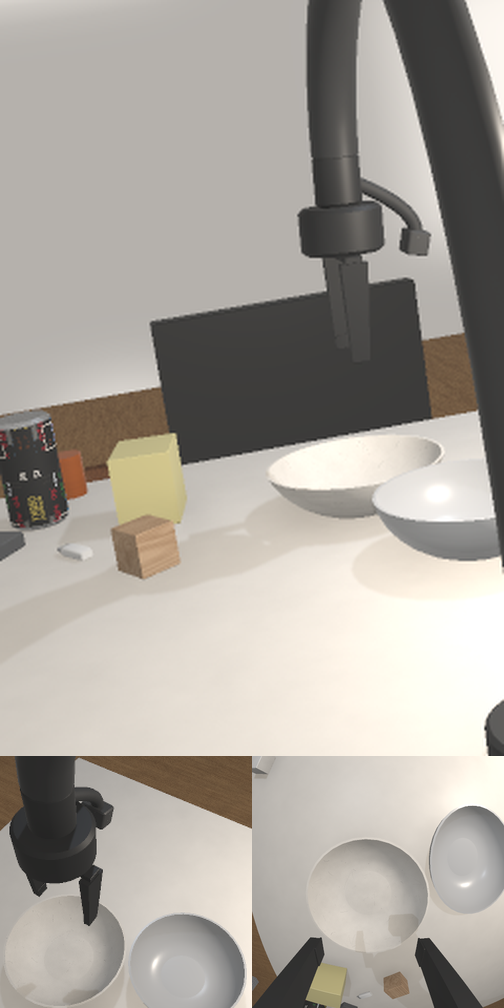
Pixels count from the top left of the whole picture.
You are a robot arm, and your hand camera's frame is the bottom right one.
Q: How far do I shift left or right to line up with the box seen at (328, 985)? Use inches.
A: That's 3.1 inches to the left.
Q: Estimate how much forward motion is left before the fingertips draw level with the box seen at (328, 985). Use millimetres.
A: About 107 millimetres, forward only.
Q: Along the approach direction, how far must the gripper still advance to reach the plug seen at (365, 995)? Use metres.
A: 0.161 metres or so.
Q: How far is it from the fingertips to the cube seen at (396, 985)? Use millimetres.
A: Close to 246 millimetres.
